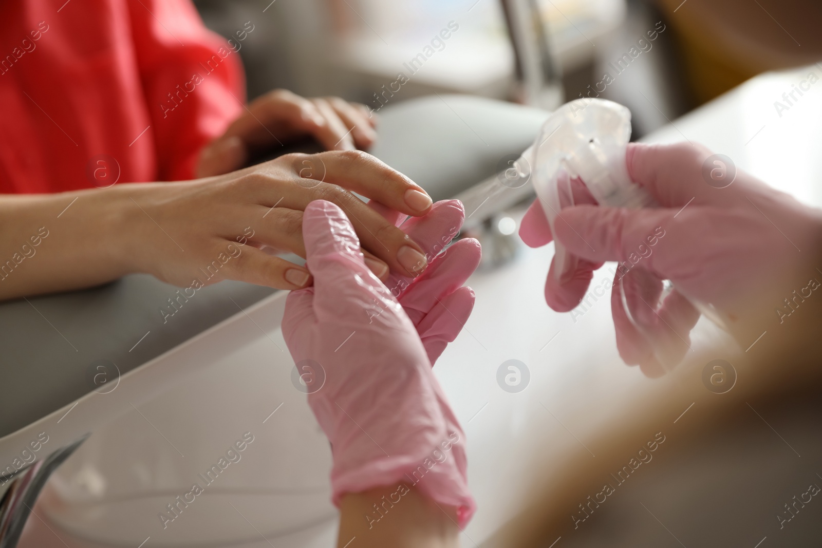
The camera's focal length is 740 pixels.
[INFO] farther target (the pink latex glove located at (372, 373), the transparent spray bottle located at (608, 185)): The transparent spray bottle
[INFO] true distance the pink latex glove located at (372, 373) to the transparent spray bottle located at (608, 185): 18.8 centimeters
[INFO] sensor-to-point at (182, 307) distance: 44.0 centimeters
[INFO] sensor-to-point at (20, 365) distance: 39.7 centimeters
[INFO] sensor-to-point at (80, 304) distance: 43.0 centimeters
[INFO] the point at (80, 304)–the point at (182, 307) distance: 5.7 centimeters
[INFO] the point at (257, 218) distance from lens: 39.9 centimeters
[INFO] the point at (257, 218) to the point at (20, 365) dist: 15.0 centimeters
